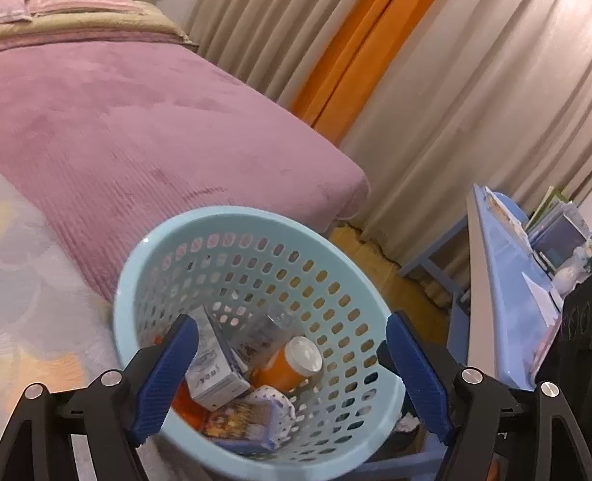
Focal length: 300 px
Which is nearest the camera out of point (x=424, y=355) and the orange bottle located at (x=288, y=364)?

Point (x=424, y=355).

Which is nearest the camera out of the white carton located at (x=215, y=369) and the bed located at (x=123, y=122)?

The white carton.

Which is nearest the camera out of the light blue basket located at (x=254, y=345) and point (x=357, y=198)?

The light blue basket located at (x=254, y=345).

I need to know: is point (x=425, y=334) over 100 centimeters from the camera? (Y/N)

Y.

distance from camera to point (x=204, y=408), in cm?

Around 27.5 centimeters.

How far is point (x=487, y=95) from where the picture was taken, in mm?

Around 1176 millimeters.

